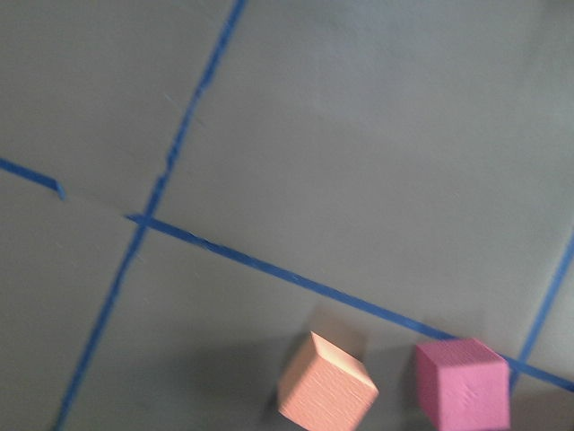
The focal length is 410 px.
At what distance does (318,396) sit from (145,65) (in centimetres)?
33.1

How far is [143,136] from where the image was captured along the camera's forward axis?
1.269 ft

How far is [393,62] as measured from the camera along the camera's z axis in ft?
1.29

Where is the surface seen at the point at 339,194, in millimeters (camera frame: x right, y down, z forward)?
(49, -19, 397)

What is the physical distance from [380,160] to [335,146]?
0.04 m

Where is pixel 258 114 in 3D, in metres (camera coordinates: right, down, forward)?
(-0.028, -0.094, 0.390)

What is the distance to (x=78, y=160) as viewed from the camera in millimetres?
385

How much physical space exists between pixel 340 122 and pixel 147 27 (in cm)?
19.9

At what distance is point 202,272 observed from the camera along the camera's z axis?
0.40 metres

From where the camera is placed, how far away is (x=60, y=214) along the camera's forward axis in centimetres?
38.7

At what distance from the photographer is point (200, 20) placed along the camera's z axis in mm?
384

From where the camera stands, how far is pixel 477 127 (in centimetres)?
40.0

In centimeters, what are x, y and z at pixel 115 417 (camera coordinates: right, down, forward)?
(-16.5, 19.4, 39.6)

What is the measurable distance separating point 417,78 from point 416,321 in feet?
0.77

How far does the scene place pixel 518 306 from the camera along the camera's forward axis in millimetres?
409

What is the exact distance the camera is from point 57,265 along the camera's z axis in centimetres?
38.8

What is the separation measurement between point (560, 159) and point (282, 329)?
31.8 centimetres

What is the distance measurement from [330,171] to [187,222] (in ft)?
0.47
